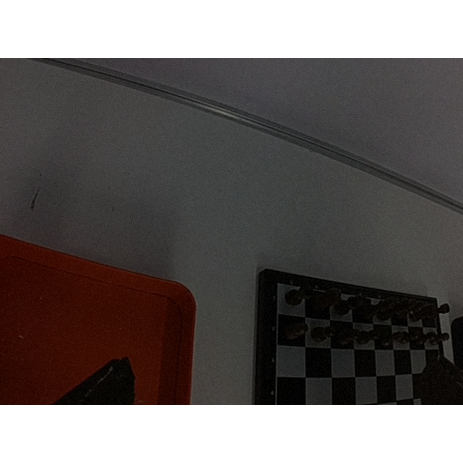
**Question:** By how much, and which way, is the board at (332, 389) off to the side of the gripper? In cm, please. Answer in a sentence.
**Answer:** The off-center distance of the board at (332, 389) from the gripper centerline is 5.6 cm right.

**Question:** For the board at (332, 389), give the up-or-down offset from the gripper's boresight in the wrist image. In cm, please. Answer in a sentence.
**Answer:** Looking through the wrist camera, the vertical separation between the gripper's forward line and the board at (332, 389) is 21.1 cm down.

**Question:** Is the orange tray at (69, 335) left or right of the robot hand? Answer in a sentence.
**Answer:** To line up with the orange tray at (69, 335), the gripper must shift left.

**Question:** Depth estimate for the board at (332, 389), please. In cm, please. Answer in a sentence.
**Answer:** From the viewpoint of this photo, the board at (332, 389) is 30.7 cm away.

